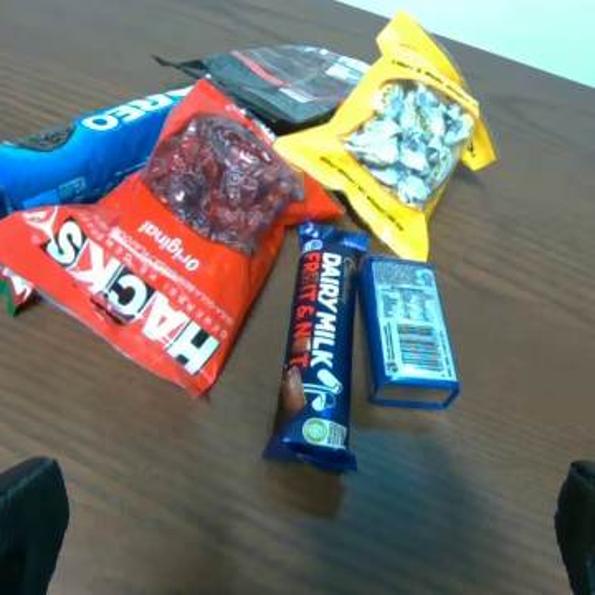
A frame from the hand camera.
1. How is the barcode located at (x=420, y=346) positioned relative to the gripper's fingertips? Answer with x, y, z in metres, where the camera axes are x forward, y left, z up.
(0.156, -0.054, 0.011)
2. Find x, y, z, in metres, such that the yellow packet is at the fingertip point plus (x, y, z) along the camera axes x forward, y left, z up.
(0.215, -0.044, 0.117)
